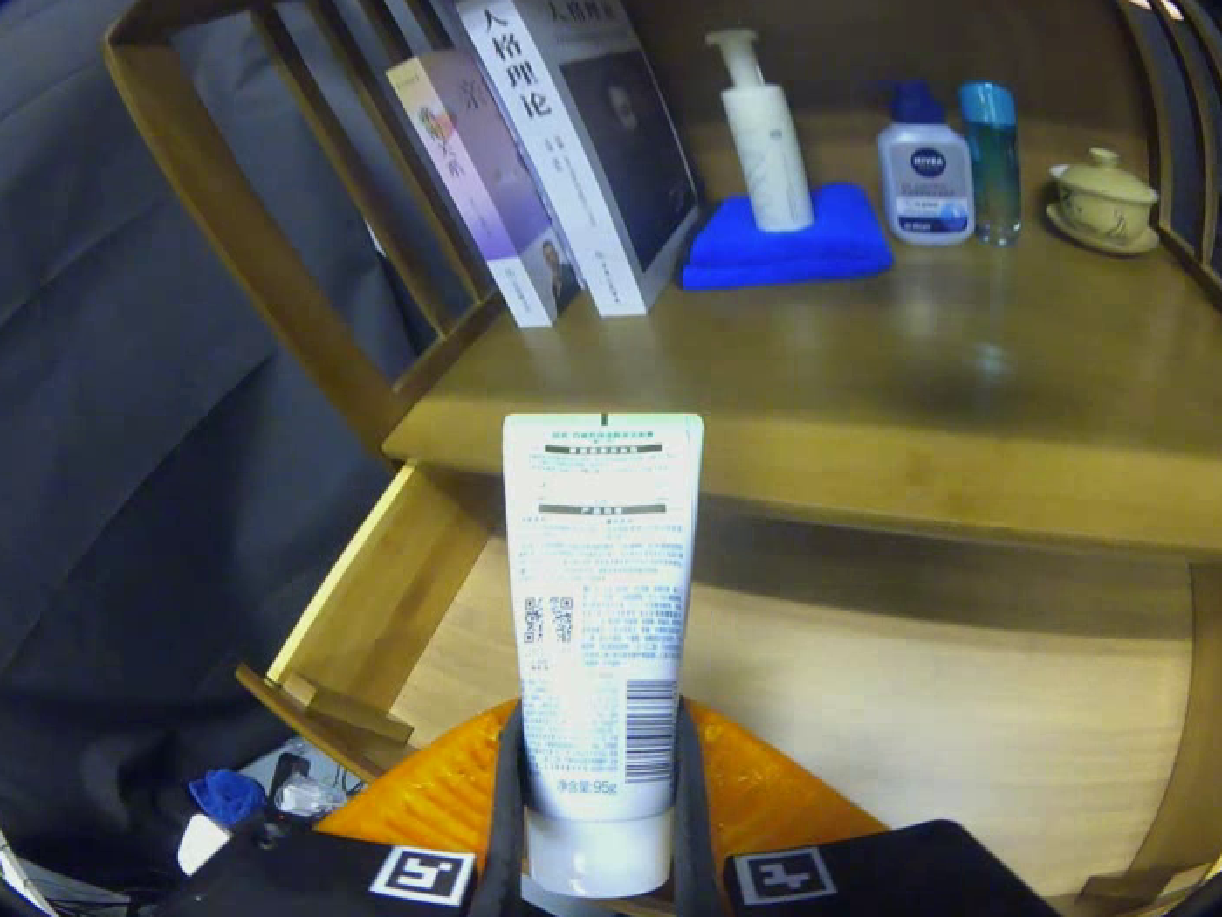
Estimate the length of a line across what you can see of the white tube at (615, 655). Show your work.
Physical size ~ 3.3 cm
Edges: (517, 655), (681, 655)
Size in the image = 681 - 517 = 164 px
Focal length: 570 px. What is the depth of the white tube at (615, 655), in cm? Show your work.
Distance = focal length * physical size / size in the image = 570 * 3.3 / 164 = 11.5 cm
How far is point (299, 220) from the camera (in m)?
0.663
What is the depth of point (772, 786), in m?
0.087
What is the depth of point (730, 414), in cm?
26.7
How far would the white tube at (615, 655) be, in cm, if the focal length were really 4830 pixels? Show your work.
Distance = focal length * physical size / size in the image = 4830 * 3.3 / 164 = 97.2 cm
